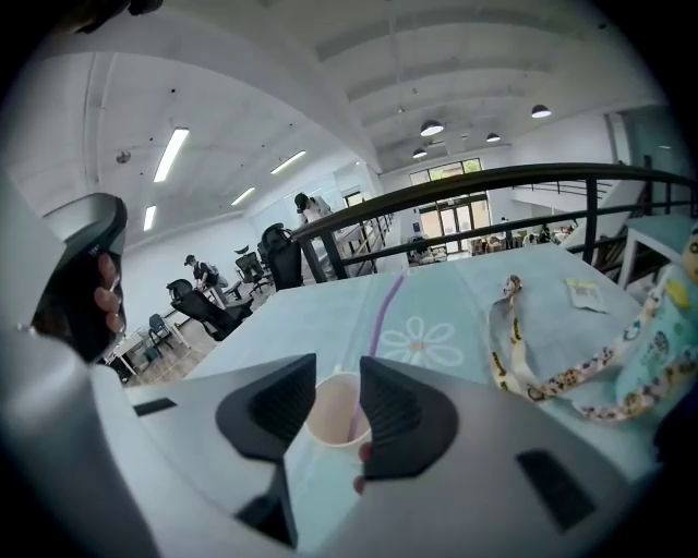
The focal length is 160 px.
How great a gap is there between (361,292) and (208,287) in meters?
3.76

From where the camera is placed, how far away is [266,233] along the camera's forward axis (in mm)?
1011

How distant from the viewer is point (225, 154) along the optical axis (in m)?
2.97

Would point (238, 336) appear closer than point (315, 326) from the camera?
No

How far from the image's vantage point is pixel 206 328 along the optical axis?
1474 millimetres

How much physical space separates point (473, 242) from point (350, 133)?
6403mm

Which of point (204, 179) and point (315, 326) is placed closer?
point (315, 326)

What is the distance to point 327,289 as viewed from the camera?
2.096ft

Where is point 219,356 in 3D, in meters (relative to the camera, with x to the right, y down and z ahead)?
(-0.411, 0.262, 0.434)

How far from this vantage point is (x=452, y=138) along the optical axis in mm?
4168

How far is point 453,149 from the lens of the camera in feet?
14.76

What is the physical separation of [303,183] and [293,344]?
5.58m

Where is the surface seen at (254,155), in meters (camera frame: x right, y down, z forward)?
(-2.568, -3.494, 3.714)

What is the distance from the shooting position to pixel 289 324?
49.6 cm

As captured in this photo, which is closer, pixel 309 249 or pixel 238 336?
pixel 238 336

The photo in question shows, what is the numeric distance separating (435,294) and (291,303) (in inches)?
20.16

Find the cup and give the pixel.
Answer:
(333, 412)

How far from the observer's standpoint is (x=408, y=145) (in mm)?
5033
